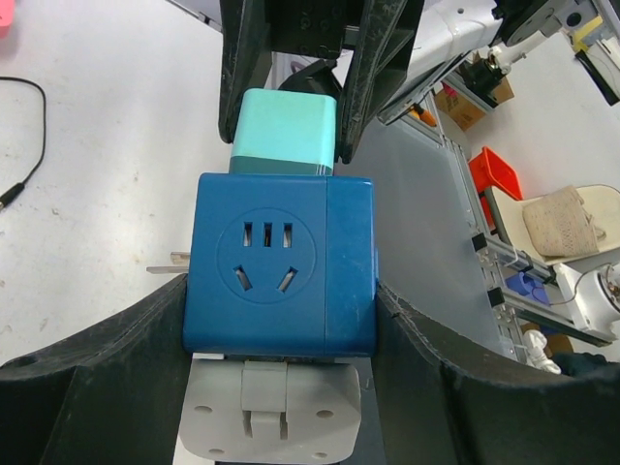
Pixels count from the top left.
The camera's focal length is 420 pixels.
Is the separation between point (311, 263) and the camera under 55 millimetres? No.
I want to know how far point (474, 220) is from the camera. 89.0 centimetres.
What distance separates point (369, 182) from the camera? 14.3 centimetres.
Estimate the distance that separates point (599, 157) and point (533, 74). 75.7 centimetres.
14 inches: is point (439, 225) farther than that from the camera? Yes.
